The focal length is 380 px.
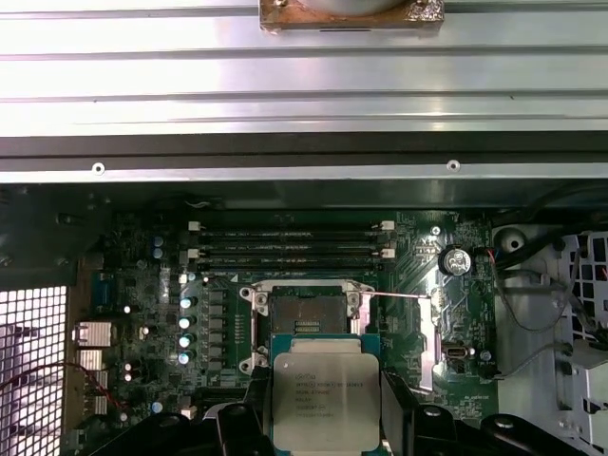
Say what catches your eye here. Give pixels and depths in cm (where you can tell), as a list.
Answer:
- cpu [326,394]: 14.8 cm
- thin lever wire [396,294]

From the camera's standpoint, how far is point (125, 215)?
0.296 metres

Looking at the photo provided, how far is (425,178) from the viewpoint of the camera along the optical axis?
143mm

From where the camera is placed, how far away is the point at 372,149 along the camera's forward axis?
14.3 cm

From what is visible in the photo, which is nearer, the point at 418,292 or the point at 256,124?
the point at 418,292

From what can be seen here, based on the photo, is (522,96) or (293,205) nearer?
(293,205)

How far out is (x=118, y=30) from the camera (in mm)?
327

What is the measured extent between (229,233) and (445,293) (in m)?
0.172

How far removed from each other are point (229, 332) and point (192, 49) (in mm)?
243

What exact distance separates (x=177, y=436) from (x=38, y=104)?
34.6cm

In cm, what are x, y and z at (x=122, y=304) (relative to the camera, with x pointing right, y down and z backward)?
(-14.1, 5.6, -28.9)

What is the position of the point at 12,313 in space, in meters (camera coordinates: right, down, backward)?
(-0.164, 0.045, -0.209)

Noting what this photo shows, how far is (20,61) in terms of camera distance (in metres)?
0.327

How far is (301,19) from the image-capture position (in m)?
0.319

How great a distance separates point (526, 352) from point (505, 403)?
0.140 ft

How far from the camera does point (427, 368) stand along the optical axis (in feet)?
0.922

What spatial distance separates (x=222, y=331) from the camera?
0.933ft
